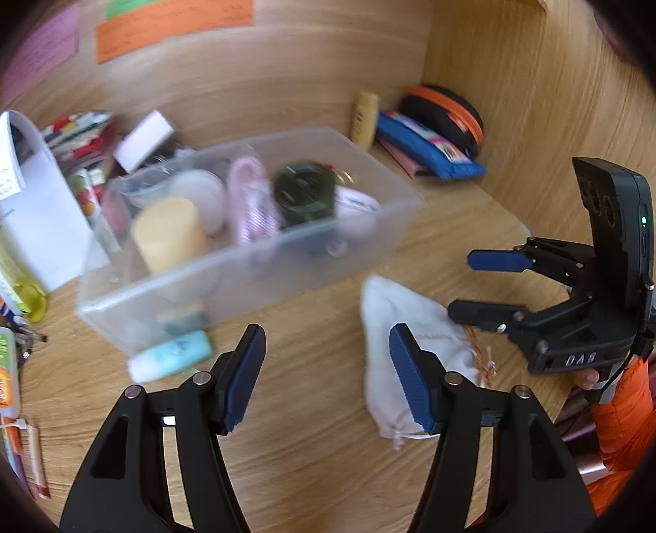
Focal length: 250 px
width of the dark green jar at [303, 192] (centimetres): 3.7
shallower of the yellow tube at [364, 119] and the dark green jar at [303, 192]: dark green jar
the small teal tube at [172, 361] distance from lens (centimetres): 14.5
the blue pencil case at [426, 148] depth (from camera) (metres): 0.302
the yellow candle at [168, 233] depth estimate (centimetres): 14.3
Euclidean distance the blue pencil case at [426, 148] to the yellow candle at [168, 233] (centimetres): 32.3
